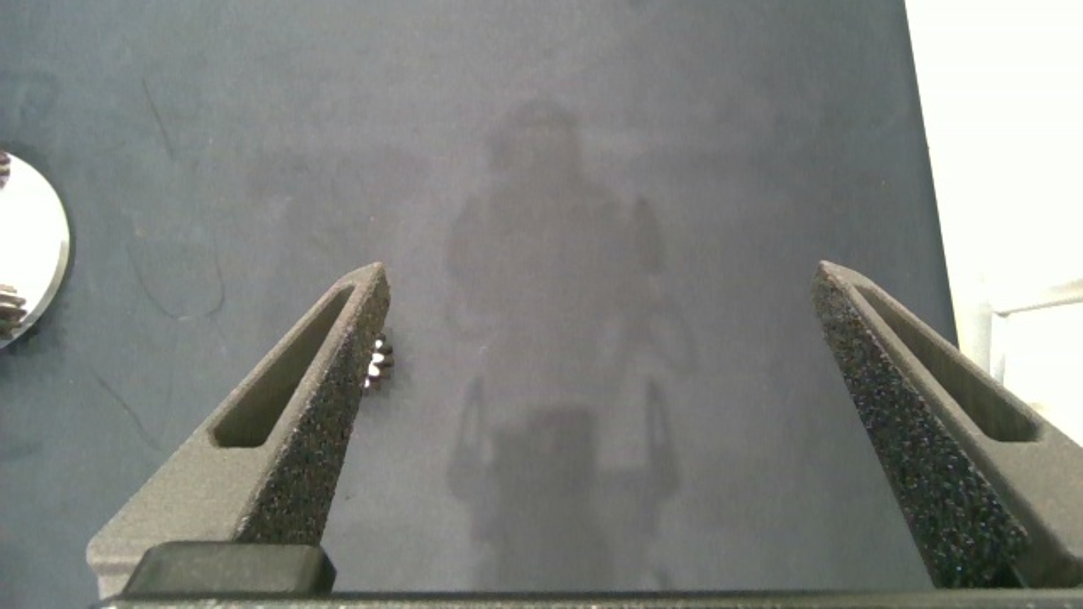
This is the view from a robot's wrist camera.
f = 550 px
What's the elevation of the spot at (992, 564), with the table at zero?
roughly 26.1 cm
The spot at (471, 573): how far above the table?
roughly 0.0 cm
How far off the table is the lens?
roughly 33.5 cm
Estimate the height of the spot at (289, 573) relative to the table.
roughly 27.1 cm
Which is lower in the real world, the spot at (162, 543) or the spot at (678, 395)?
the spot at (678, 395)
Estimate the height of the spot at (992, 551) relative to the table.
roughly 26.2 cm
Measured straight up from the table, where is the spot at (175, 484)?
roughly 26.1 cm
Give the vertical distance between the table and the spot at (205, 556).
roughly 27.0 cm
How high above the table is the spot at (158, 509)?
roughly 26.4 cm
